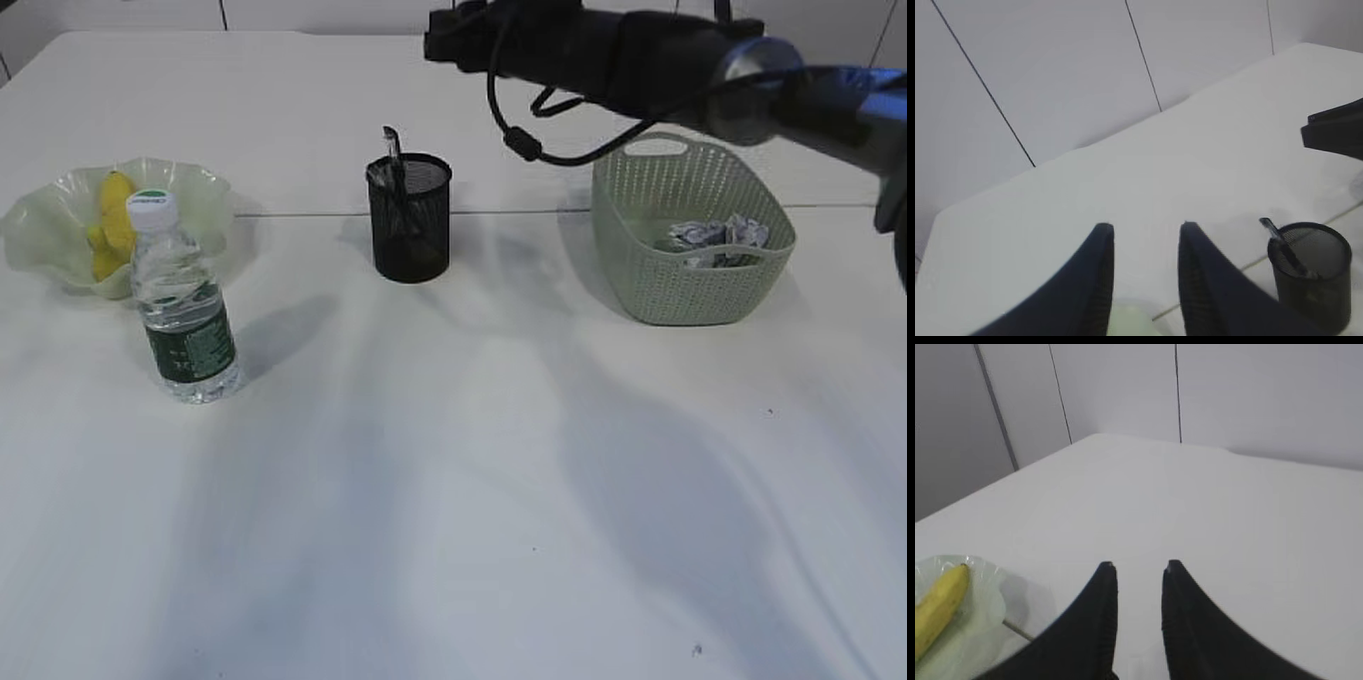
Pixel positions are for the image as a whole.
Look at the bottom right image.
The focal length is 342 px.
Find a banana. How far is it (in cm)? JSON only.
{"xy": [940, 610], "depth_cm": 41.5}
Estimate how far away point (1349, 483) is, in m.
0.63
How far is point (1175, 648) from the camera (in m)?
0.09
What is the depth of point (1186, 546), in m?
0.53
